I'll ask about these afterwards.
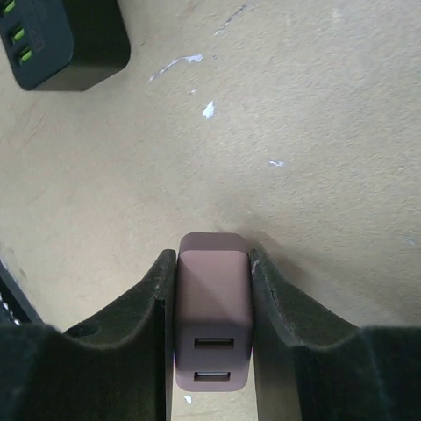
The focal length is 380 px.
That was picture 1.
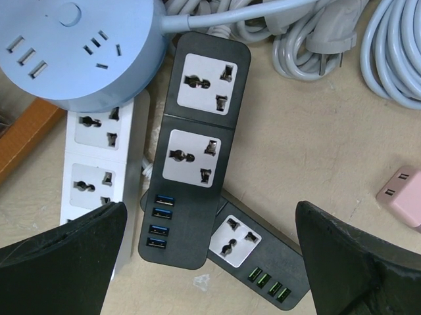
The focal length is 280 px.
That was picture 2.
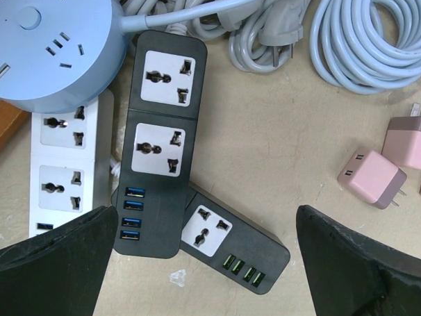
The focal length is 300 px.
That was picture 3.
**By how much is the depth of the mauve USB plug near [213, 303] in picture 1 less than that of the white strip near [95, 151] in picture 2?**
85 mm

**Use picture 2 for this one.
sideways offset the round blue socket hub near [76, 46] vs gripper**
left 82 mm

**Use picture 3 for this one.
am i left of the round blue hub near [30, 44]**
no

